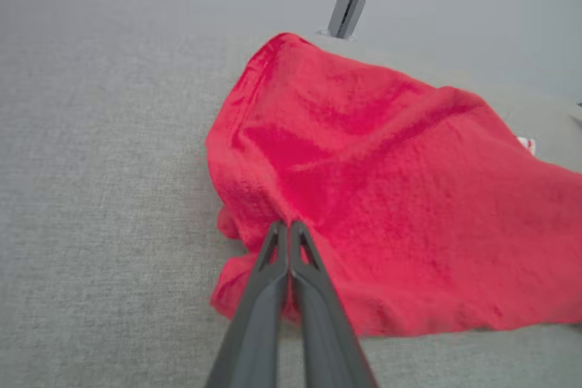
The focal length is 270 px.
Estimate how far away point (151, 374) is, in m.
0.115
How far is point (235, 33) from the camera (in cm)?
28.7
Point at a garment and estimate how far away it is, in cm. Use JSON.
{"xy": [393, 181], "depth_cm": 17.5}
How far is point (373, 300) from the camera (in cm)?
13.9
